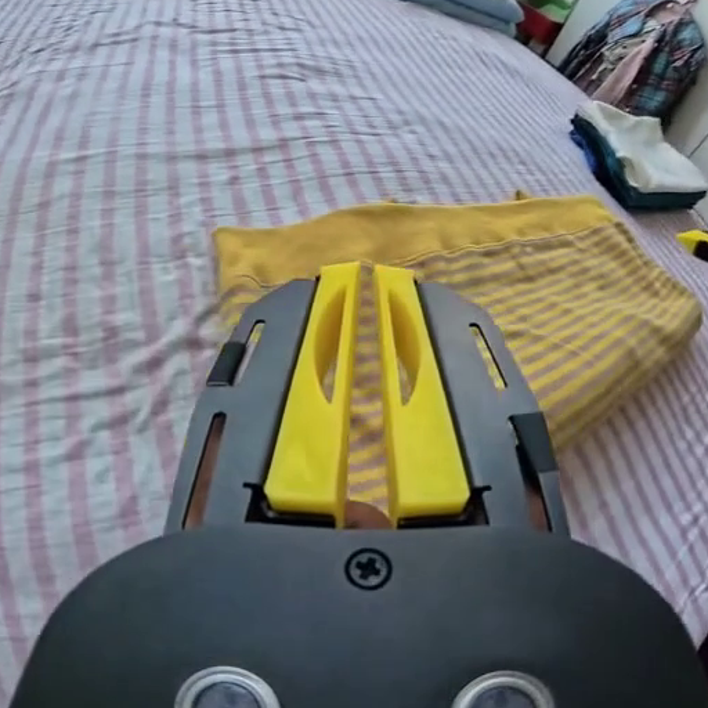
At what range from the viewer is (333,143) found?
1.833ft

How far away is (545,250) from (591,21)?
2179 mm

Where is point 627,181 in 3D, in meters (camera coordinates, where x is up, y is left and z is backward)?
(0.384, -0.674, -0.744)

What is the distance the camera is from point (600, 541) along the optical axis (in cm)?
38.7

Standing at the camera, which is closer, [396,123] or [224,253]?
[224,253]

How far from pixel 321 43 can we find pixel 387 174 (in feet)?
1.56

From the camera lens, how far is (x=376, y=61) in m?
0.73

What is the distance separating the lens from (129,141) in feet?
1.45

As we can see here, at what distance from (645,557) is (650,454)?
0.15 m

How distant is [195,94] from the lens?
0.52m

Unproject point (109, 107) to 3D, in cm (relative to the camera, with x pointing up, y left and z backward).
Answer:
(36.5, 39.2, -45.5)

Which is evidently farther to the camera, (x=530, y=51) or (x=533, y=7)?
(x=533, y=7)

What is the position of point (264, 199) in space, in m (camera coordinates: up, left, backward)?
(0.199, 0.119, -0.475)

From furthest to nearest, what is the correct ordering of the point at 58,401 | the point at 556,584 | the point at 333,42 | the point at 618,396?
the point at 333,42 > the point at 618,396 > the point at 58,401 > the point at 556,584

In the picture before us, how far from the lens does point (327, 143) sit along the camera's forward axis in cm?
55.5

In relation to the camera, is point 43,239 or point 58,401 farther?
point 43,239

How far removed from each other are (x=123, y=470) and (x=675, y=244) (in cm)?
119.1

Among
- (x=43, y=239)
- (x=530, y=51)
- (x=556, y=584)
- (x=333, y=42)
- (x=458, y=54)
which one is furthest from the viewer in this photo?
(x=530, y=51)

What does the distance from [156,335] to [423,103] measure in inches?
27.85

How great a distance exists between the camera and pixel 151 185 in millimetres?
428

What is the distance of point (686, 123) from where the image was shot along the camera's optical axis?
128.1 centimetres

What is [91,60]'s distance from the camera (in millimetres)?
485

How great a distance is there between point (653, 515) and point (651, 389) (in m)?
0.21
